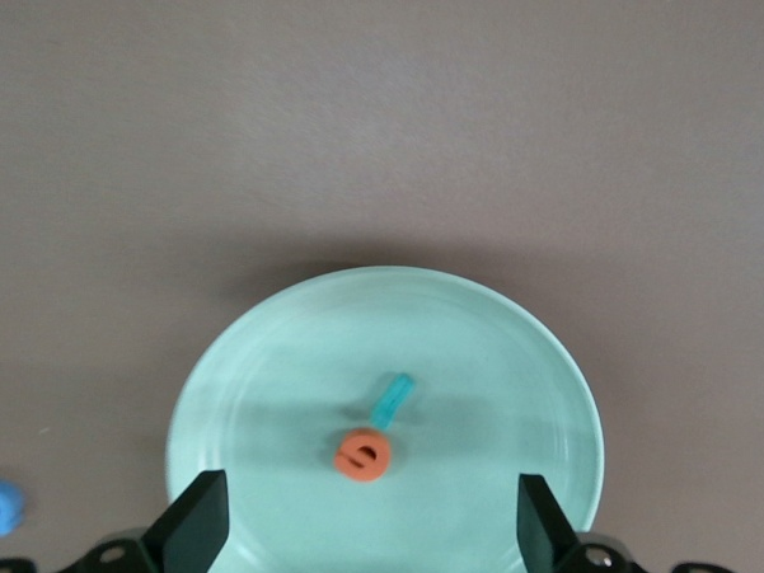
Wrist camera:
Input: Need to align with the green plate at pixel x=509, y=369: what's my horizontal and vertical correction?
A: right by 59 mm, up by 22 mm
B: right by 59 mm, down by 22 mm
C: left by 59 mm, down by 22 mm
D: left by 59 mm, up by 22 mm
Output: A
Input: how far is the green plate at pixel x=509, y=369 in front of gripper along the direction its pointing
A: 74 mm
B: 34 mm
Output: A
